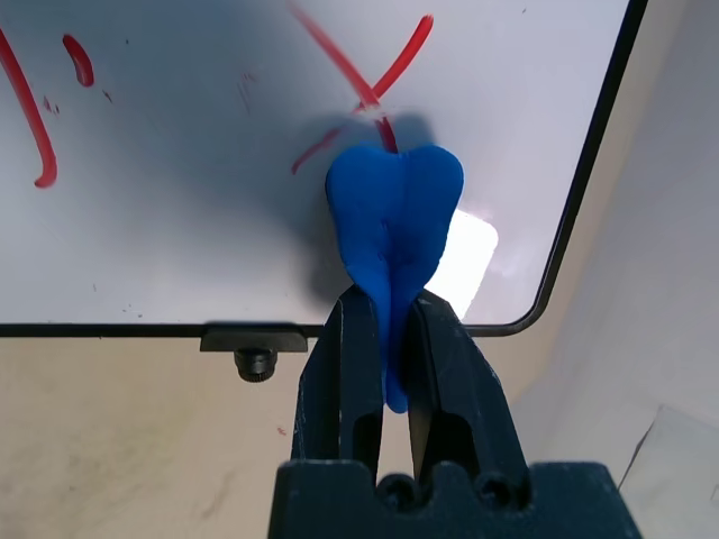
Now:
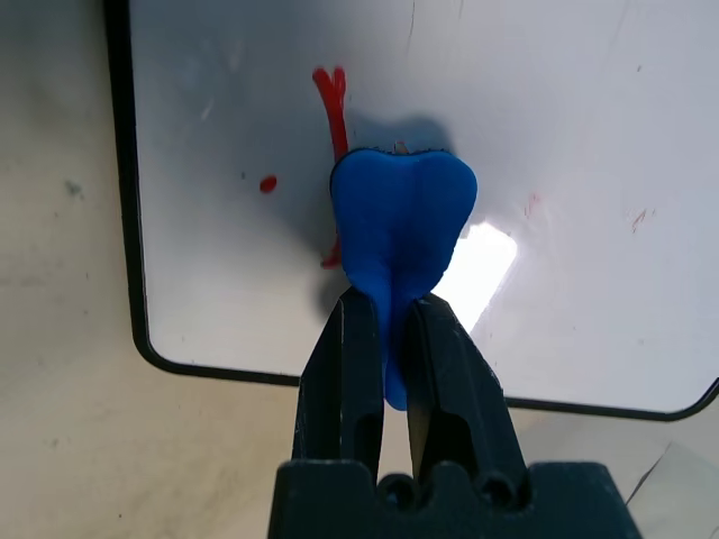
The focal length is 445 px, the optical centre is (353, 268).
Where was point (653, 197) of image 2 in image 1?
[420, 67]
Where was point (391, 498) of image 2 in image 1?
on the gripper
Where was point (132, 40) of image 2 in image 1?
out of view
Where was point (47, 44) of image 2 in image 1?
out of view
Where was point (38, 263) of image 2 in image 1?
out of view
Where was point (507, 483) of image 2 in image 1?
on the gripper
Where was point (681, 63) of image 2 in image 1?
out of view
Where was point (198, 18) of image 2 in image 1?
out of view
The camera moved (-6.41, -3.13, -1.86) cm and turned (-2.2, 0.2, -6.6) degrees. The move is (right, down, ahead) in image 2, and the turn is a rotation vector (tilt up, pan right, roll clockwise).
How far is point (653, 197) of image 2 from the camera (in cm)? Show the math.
Same point in image 1: (420, 67)
Lens distortion: small
Without the rotation = (420, 67) rotated by (2.2, -0.2, 6.6) degrees = (444, 55)
Disparity in x = 444 - 653 = -209 px
Pixels from centre = 444 - 353 = 91 px
Depth = (focal length * move right - pixels from centre * move ahead) / disparity = (445 * (-6.41) - 91 * (-1.86)) / (-209) = (-2852.45 - (-169.26)) / (-209) = -2683.19 / (-209) = 12.8 cm
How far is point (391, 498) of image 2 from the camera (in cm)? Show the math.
Same point in image 1: it moves with the camera, so can't triangulate
Depth ~ 6.4 cm
